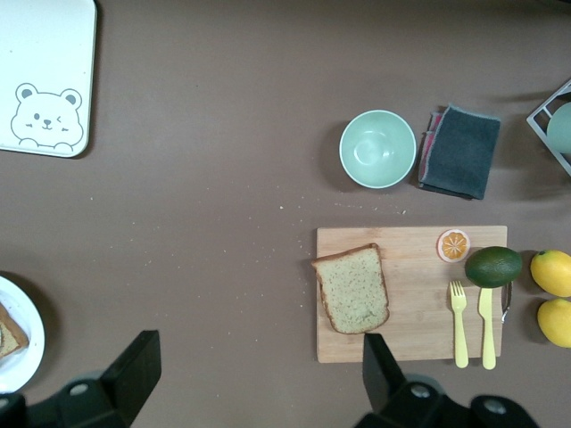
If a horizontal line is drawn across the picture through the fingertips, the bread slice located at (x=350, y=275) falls above it.
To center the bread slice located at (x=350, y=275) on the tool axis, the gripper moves 11.7 centimeters right and 8.7 centimeters down.
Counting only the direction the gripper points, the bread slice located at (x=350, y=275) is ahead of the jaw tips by 39.7 centimeters.
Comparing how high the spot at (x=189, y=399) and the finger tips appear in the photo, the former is lower.
